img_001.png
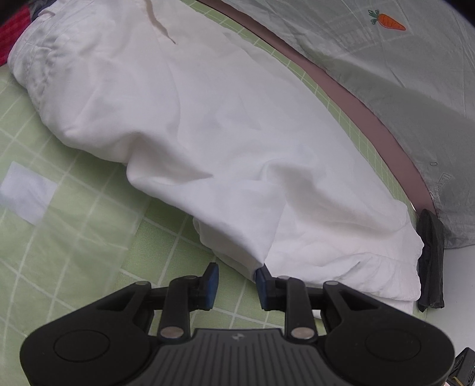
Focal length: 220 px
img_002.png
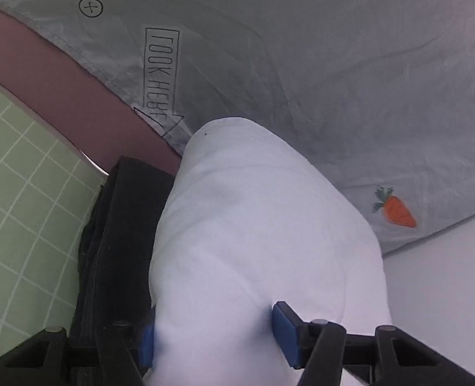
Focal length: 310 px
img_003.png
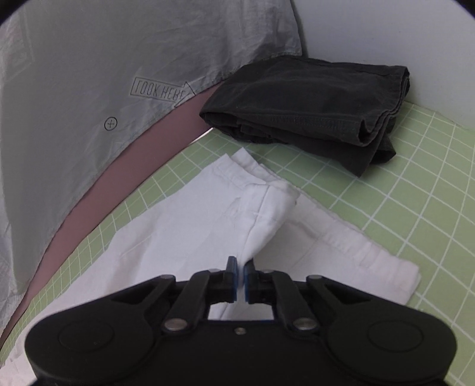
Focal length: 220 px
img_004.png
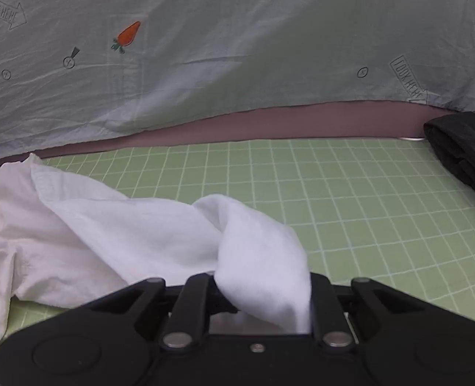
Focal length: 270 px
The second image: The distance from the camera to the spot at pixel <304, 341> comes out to 9.5 cm.
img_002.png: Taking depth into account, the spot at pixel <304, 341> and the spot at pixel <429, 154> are 33.8 cm apart.
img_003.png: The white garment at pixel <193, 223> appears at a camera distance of 27.0 cm.
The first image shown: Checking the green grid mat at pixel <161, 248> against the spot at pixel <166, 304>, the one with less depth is the spot at pixel <166, 304>.
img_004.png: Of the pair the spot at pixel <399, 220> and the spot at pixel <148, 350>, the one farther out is the spot at pixel <399, 220>.
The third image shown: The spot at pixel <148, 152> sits 42.0 cm from the camera.
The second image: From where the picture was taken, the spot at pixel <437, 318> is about 27.1 cm away.
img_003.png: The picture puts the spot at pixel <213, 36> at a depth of 36.4 cm.
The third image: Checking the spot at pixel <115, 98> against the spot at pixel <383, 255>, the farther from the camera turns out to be the spot at pixel <115, 98>.
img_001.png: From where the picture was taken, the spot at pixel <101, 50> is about 11.0 cm away.
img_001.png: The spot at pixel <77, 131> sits 11.2 cm from the camera.
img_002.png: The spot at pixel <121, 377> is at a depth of 6.1 cm.
